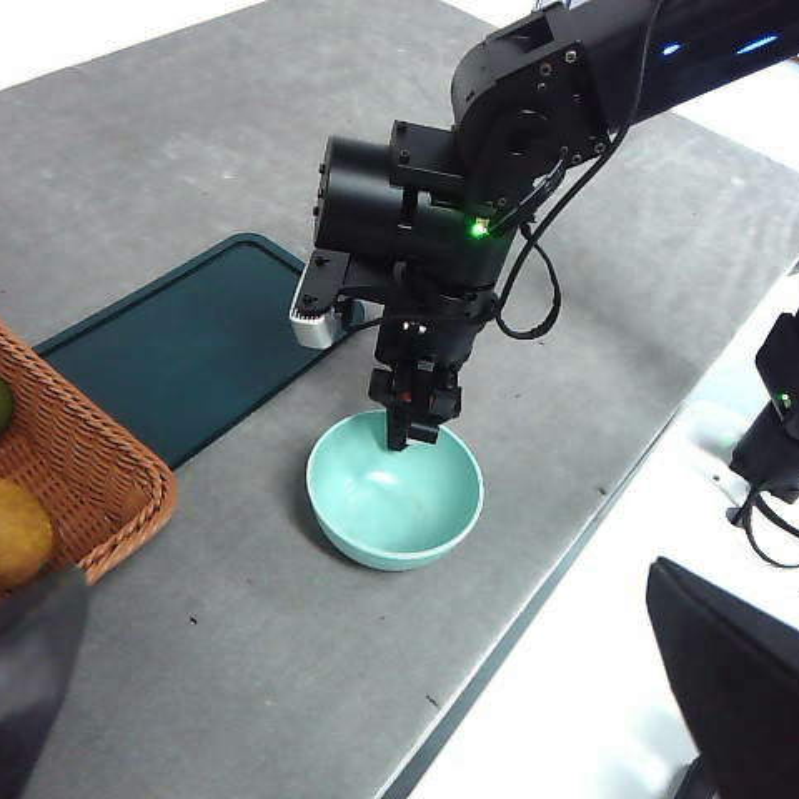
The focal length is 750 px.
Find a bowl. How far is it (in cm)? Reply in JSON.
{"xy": [395, 493], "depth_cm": 55.8}
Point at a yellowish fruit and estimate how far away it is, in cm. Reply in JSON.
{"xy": [0, 530], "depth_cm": 45.0}
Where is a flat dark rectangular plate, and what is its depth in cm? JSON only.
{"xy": [183, 342], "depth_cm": 63.8}
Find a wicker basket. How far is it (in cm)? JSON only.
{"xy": [110, 483], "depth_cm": 50.4}
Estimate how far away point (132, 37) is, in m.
0.951
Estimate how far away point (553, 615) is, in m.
0.522
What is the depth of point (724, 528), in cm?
58.2
